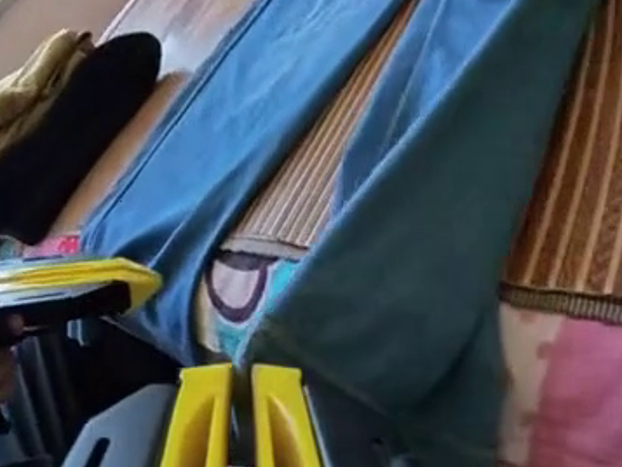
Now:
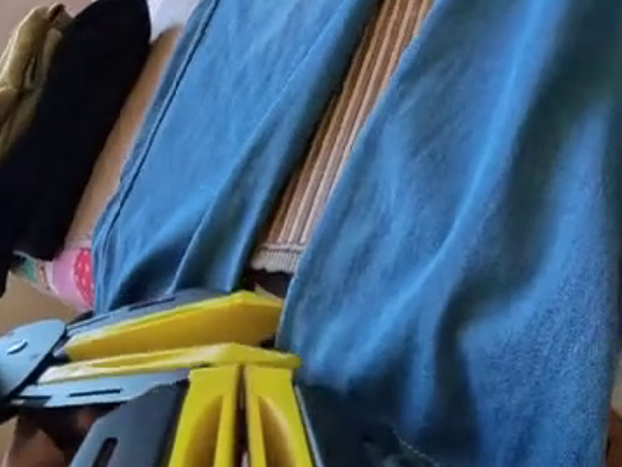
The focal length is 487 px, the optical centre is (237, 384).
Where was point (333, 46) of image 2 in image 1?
[303, 110]
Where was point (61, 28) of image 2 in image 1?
[85, 52]
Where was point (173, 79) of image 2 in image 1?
[175, 114]
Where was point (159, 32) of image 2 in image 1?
[166, 73]
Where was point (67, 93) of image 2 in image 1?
[78, 106]
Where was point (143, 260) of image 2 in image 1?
[125, 245]
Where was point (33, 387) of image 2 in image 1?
moved
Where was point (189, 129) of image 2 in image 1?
[182, 154]
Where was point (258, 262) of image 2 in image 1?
[223, 248]
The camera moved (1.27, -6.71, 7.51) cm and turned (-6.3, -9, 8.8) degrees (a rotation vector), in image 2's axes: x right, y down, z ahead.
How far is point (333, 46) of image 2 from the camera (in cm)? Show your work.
Match in image 1: (303, 110)
Lens distortion: too large to triangulate
Depth ≈ 20.6 cm
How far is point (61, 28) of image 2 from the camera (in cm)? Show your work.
Match in image 1: (85, 52)
Lens distortion: too large to triangulate
Depth ≈ 45.4 cm
